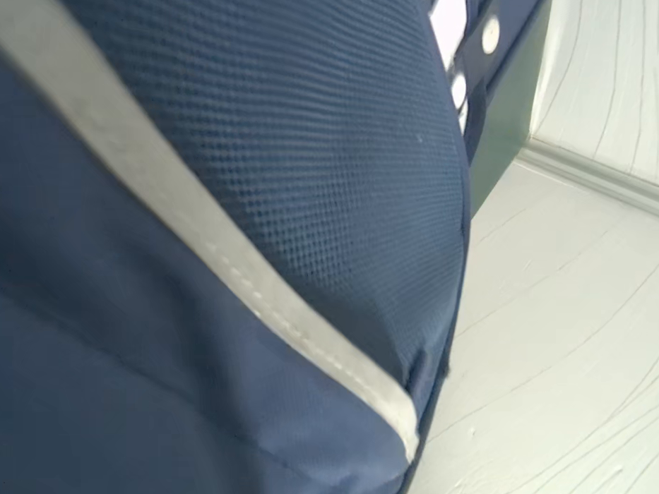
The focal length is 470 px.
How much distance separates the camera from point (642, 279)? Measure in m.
0.742 meters
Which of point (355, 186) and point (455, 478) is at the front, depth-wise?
point (355, 186)
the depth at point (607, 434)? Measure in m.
0.682 meters
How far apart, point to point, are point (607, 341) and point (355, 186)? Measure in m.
0.722 meters
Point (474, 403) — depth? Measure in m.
0.729 meters
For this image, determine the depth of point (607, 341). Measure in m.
0.722 meters
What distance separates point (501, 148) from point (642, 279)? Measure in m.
0.255 meters
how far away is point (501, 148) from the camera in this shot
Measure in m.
0.708 meters
